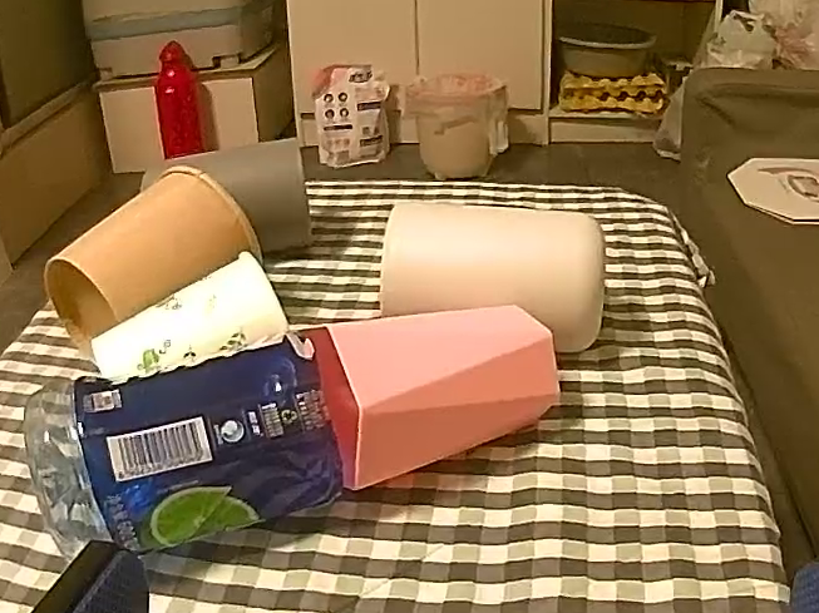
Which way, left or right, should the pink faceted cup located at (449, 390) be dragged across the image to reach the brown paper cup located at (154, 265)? Left.
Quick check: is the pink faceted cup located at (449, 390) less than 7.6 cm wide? Yes.
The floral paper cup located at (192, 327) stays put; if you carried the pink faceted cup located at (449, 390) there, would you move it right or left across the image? Left.
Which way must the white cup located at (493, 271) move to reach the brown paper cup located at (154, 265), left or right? Left.
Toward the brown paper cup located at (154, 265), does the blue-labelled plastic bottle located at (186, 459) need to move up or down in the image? Up.
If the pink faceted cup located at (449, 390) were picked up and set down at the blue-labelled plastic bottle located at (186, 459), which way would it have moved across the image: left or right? Left.
